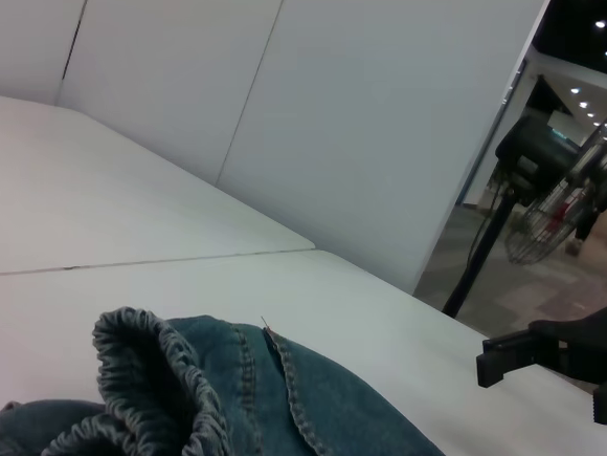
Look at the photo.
Between the spot at (469, 281) and the spot at (228, 34), the one more in the foreground is the spot at (228, 34).
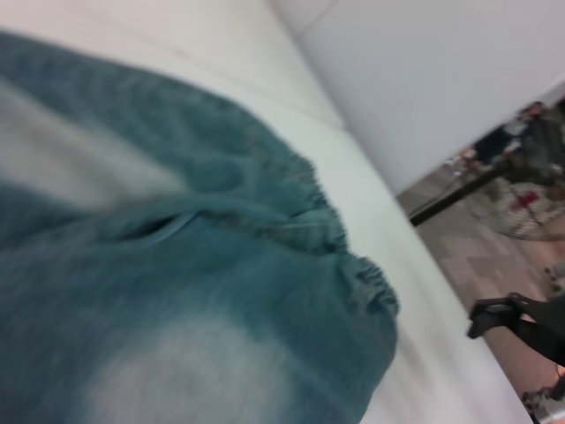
Between the puckered waistband at (344, 247) and the spot at (306, 33), the one more in the foreground is the puckered waistband at (344, 247).
